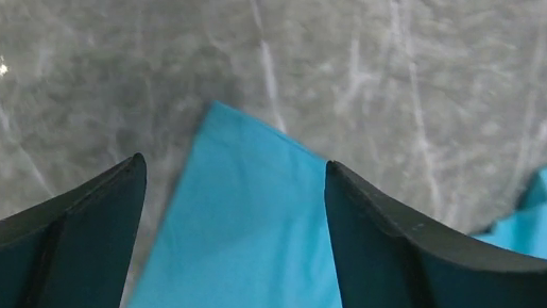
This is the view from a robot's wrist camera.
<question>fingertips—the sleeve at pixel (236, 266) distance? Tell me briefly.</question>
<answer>Right now, the sleeve at pixel (236, 266) is 11 centimeters from the gripper tips.</answer>
